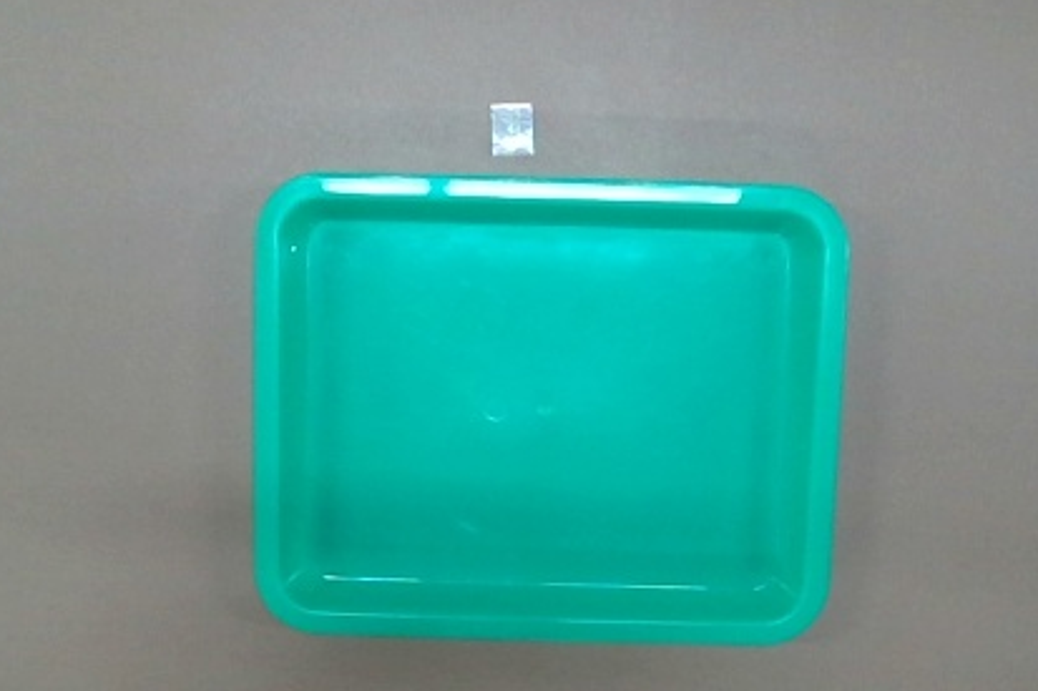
**Question:** Find the true width of the green tray.
**Answer:** 33.1cm

**Question:** What's the distance from my viewpoint to the green tray?
**Answer:** 58.5cm

